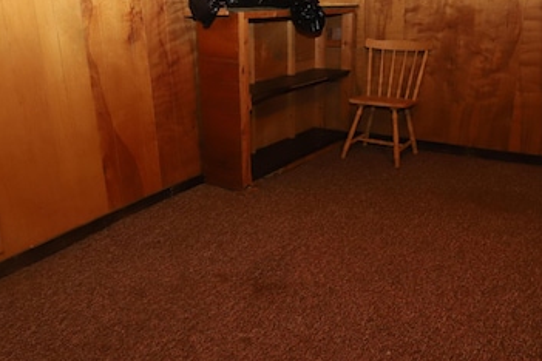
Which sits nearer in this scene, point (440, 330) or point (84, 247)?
point (440, 330)

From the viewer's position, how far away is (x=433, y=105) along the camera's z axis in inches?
153

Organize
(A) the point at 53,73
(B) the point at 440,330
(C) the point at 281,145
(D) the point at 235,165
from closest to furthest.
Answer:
(B) the point at 440,330 → (A) the point at 53,73 → (D) the point at 235,165 → (C) the point at 281,145

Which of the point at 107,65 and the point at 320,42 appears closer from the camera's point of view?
the point at 107,65

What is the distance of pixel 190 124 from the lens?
10.4 ft

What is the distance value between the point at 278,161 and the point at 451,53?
1.49 m

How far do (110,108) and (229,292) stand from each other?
4.06 ft

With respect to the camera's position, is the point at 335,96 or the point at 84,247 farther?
the point at 335,96

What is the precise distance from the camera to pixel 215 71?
298 cm

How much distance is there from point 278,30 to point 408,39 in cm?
99

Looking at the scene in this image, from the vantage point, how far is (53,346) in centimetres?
174

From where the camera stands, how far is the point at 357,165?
143 inches

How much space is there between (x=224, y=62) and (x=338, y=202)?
1.08 m

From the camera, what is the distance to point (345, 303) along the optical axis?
2000 mm

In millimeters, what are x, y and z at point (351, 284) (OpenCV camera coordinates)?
(330, 438, 2129)

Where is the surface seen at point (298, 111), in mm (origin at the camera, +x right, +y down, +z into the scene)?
(220, -580, 4161)

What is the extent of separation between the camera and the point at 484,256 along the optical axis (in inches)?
92.7

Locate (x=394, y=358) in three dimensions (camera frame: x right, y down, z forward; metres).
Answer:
(0.40, 0.59, 1.69)

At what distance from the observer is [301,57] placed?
4.01m

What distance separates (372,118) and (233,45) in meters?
1.66

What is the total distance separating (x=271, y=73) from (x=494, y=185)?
171 cm

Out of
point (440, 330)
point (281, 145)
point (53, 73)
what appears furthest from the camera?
point (281, 145)

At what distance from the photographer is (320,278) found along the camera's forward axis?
85.6 inches
